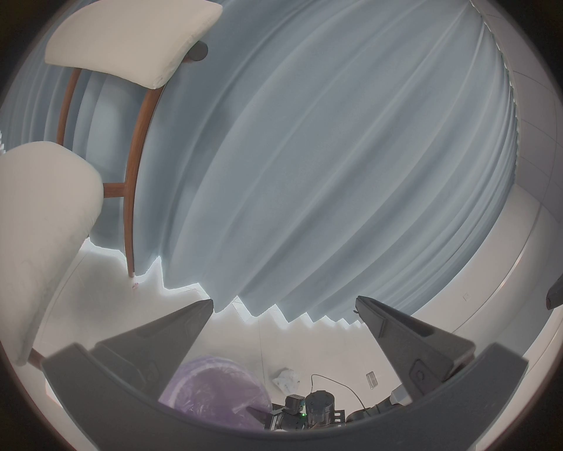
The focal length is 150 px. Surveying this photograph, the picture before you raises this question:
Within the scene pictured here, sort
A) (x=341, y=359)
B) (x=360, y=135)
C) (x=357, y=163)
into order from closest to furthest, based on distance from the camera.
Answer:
(x=360, y=135) < (x=357, y=163) < (x=341, y=359)

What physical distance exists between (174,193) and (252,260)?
0.987 feet

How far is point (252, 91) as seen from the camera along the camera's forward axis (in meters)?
0.220

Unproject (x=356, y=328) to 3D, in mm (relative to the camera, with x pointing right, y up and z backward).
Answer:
(601, -823, -997)

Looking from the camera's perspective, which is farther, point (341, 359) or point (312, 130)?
point (341, 359)

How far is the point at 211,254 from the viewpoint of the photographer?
0.506m

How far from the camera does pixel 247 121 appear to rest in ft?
0.798

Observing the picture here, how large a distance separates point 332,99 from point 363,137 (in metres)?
0.121

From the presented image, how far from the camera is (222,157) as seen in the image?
271mm

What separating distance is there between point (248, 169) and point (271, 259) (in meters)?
0.333

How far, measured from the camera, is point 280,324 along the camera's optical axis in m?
0.701

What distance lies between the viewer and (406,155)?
12.43 inches

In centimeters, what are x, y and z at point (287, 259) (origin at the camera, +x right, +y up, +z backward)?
(2.1, -11.5, -51.7)

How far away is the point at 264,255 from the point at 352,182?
0.315 m

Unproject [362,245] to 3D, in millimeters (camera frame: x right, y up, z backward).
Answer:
(309, -74, -533)

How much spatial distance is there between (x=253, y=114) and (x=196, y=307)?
0.994ft

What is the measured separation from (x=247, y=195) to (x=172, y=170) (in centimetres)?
20.9

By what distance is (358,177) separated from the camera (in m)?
0.388

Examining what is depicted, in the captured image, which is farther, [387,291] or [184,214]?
[387,291]

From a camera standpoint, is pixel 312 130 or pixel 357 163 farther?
pixel 357 163

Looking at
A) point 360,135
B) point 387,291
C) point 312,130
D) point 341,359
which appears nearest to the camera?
point 360,135

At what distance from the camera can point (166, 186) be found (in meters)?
0.334

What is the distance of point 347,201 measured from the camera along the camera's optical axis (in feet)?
1.343
